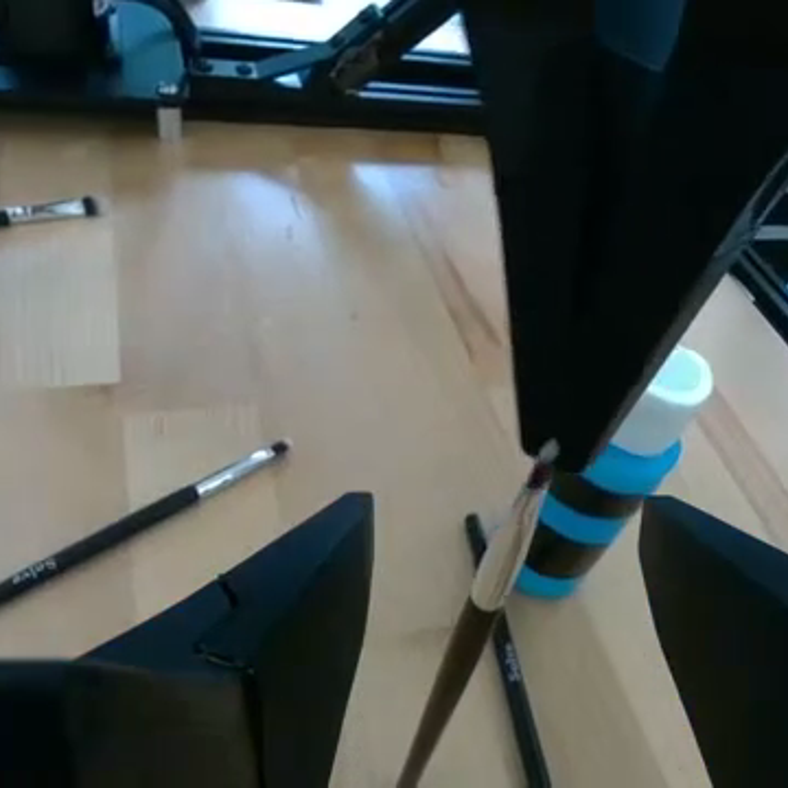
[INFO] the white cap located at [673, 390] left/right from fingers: right 5 cm
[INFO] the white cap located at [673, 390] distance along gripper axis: 7 cm
